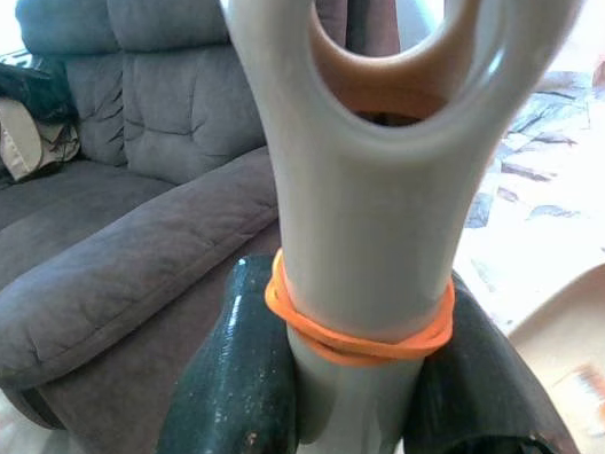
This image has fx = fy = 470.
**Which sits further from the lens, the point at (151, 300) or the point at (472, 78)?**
point at (151, 300)

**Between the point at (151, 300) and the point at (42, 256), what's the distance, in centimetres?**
39.1

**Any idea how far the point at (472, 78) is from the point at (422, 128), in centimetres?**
1.0

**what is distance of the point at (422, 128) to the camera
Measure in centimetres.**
6.6

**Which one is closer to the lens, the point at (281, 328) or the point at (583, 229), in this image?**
point at (281, 328)

